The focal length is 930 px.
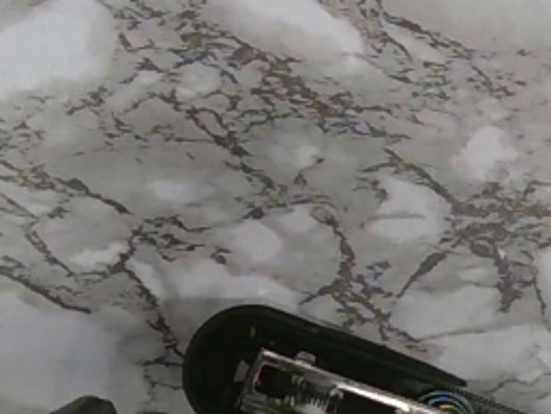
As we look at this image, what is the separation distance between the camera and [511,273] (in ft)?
0.73

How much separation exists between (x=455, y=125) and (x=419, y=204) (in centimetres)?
2.1

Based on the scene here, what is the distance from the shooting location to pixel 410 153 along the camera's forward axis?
0.22 metres

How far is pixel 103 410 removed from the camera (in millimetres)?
146

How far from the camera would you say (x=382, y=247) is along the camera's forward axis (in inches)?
8.64

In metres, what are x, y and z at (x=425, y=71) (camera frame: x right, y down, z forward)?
(0.036, -0.032, 0.220)

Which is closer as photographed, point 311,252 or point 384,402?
point 384,402

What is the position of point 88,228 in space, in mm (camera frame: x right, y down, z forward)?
(-39, 5, 210)

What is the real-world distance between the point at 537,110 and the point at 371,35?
0.146ft

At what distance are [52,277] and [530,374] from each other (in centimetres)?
11.5

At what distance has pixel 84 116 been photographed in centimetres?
21.0

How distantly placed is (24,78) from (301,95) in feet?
0.19

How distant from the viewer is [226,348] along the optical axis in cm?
18.8

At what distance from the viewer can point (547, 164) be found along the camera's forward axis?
22.5 cm

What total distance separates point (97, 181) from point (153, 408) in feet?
0.17

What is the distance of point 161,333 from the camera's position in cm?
21.3

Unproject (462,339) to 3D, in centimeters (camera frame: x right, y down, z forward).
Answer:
(4.6, 3.3, 22.3)

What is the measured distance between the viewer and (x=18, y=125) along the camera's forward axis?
20.8cm
